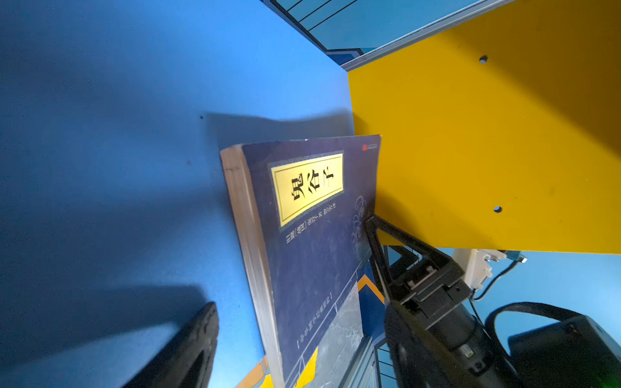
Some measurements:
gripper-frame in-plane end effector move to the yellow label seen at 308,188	Right: 0.5 cm, up: 3.1 cm.
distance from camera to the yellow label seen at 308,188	13.0 cm.
